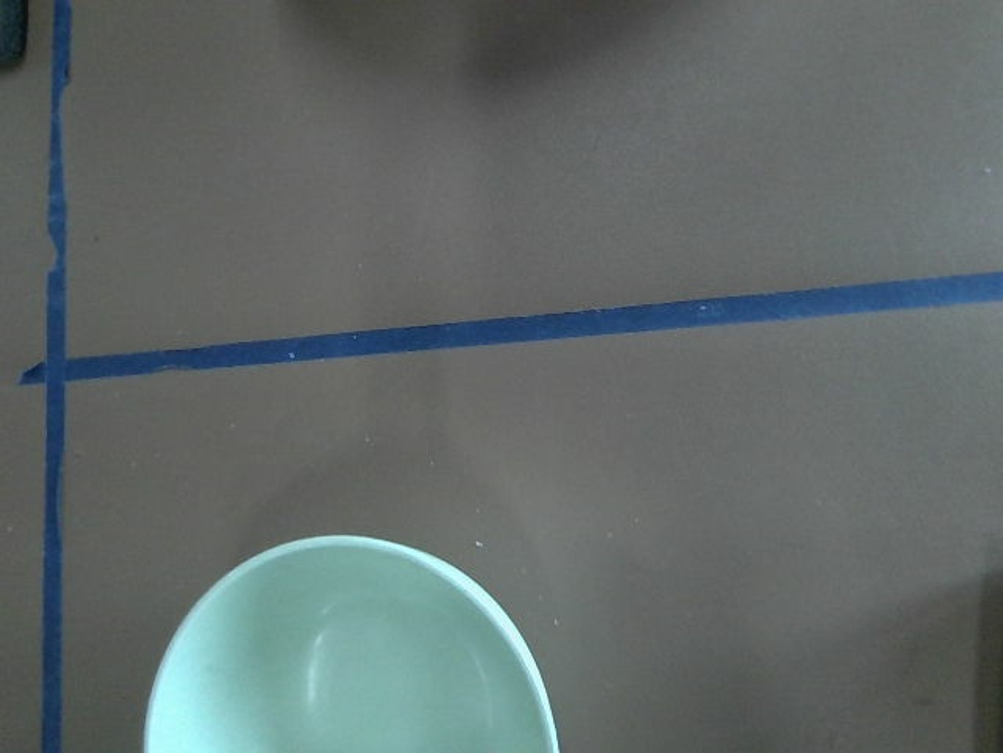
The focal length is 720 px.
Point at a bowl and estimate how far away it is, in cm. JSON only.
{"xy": [347, 643], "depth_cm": 27.4}
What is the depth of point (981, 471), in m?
0.25
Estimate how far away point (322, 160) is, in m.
0.30
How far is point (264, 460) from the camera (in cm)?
29.7
